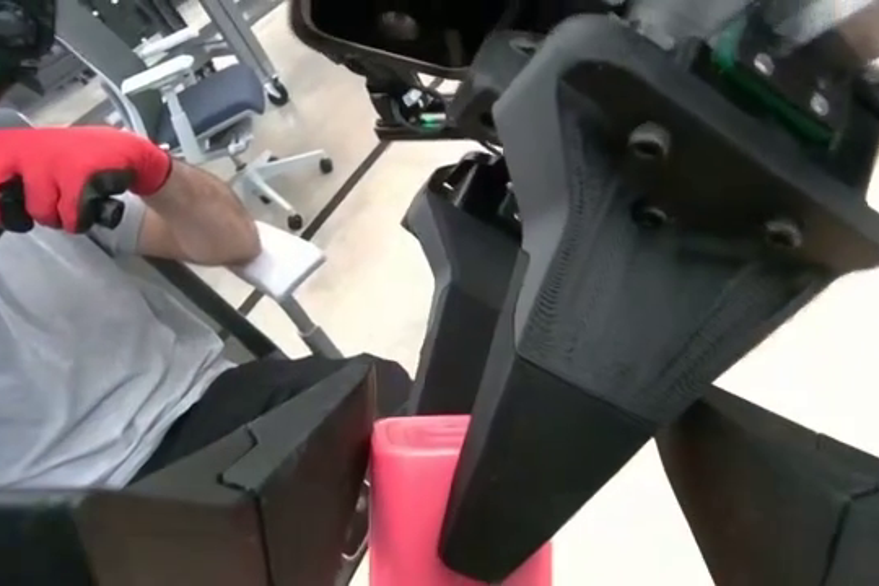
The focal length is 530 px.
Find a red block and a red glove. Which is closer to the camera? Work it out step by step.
Red block: at (419, 441), depth: about 9.2 cm
Red glove: at (67, 161), depth: about 46.8 cm
Comparison: 9.2 < 46.8
Closer: red block
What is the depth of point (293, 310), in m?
0.90
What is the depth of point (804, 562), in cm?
6.5
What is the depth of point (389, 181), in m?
2.36
